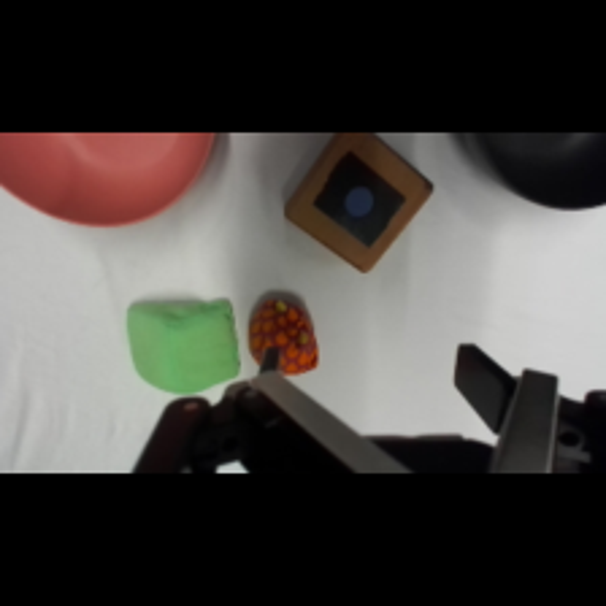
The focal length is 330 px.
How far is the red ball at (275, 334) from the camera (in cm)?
30.3
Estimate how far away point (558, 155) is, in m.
0.28
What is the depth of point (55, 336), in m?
0.33
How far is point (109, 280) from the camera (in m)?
0.31
